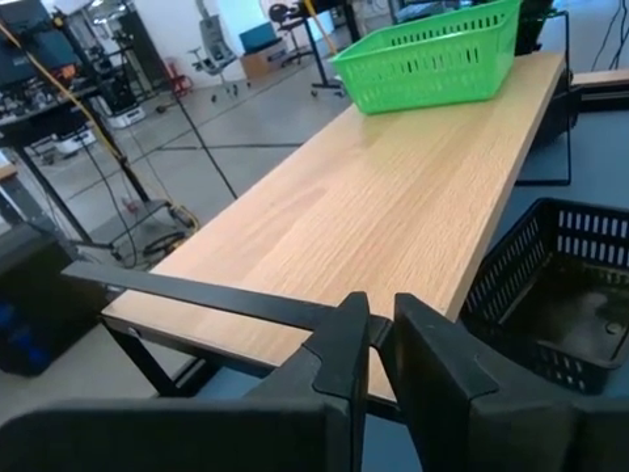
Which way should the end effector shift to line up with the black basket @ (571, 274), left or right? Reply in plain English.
From the hand's current position, the black basket @ (571, 274) is to the right.
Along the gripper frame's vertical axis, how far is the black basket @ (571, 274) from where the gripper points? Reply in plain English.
The gripper's vertical error to the black basket @ (571, 274), expressed in its own frame, is 9.7 cm down.
